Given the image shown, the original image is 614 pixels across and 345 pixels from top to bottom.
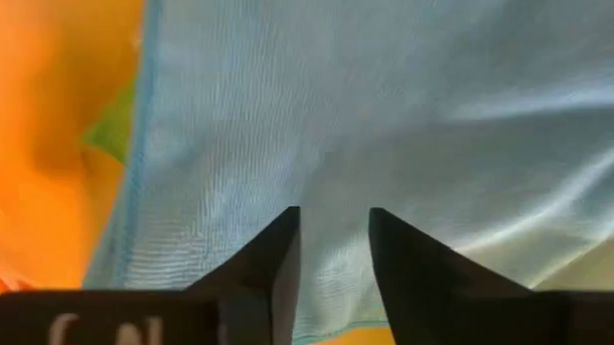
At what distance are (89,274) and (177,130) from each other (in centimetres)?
9.7

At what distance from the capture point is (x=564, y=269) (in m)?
0.182

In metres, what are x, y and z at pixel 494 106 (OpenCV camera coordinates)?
(0.088, -0.031, 0.151)

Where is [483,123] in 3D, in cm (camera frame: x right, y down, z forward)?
(8.4, -2.4, 15.4)

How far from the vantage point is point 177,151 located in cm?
15.5

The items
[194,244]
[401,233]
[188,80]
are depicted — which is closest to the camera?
[401,233]

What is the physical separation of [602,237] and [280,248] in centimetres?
19.5

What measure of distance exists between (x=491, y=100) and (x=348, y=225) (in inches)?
3.60

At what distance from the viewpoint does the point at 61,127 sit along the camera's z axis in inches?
5.84

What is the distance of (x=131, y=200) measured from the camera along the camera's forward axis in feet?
0.528

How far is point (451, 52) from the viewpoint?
14.3cm

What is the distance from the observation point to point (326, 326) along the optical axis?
196 mm

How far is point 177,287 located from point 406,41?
0.555ft

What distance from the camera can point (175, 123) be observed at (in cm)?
15.1

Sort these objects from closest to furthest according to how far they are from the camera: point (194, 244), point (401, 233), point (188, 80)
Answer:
point (401, 233) → point (188, 80) → point (194, 244)

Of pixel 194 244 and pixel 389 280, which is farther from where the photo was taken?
pixel 194 244

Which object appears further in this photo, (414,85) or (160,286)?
(160,286)

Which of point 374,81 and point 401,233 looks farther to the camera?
point 374,81

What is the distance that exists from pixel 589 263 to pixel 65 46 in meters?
0.284

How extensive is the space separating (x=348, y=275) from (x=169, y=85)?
0.134 meters

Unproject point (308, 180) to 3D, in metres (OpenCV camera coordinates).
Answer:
(0.001, 0.004, 0.163)

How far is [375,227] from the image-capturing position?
9.8 cm

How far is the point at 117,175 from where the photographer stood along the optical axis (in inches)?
6.19
